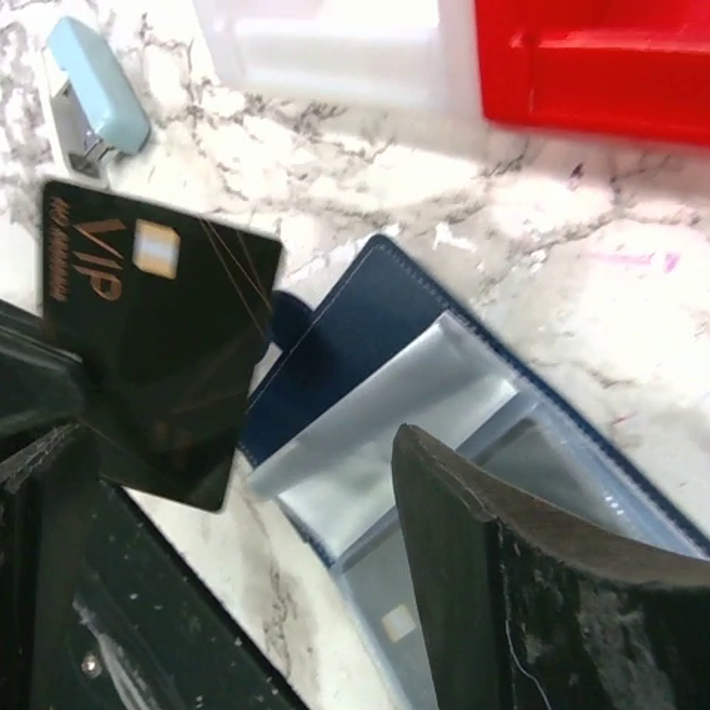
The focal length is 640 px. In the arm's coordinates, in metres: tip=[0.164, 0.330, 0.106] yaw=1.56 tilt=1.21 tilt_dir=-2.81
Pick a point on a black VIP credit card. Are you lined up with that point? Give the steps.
Black VIP credit card: at (157, 277)
Spot straight below the gripper: (431, 456)
Offset right in the image ≈ -0.002 m
Offset up in the image ≈ 0.034 m
Image right, in the arm's axes = (cos(yaw), sin(yaw)) = (cos(1.56), sin(1.56)) = (0.011, 1.000)
Image up, in the arm's axes = (-sin(yaw), cos(yaw)) = (-1.000, 0.011)
Move = offset right × image right + offset up × image up = -0.002 × (0.011, 1.000) + 0.034 × (-1.000, 0.011) = (-0.034, -0.002) m
Target = tip + move = (0.164, 0.330) + (-0.034, -0.002) = (0.130, 0.328) m
Distance to move = √((-0.034)² + (-0.002)²) = 0.034 m
Lined up (within 0.02 m)? 0.034 ≥ 0.02, so no
